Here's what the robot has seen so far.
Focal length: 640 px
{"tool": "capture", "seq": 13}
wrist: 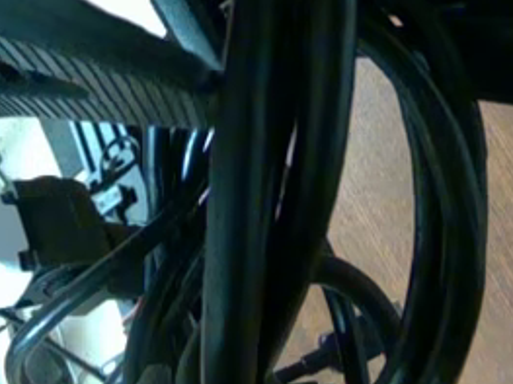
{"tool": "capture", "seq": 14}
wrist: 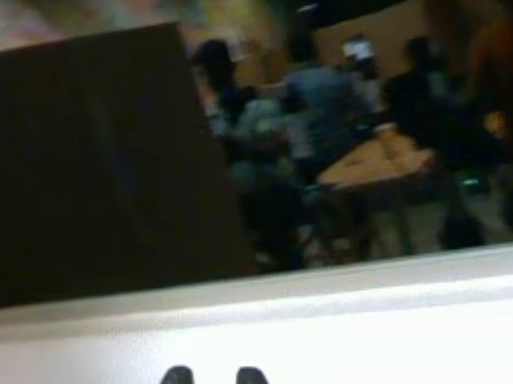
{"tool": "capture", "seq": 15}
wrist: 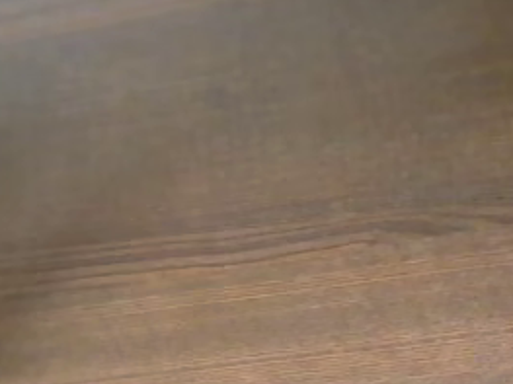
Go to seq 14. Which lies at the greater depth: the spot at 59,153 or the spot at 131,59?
The spot at 131,59 is further away.
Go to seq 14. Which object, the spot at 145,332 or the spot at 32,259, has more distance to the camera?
The spot at 32,259, by depth.
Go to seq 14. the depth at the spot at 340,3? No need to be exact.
That's 394 cm.
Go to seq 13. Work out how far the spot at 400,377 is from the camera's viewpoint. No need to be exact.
Roughly 11 cm from the viewpoint.
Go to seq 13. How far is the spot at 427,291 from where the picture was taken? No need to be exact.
I'd say 11 cm.
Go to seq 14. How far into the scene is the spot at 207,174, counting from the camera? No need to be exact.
156 cm from the camera.
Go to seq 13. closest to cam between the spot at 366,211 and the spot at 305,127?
I'd say the spot at 305,127.
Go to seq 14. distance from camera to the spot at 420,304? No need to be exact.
Approximately 59 cm.
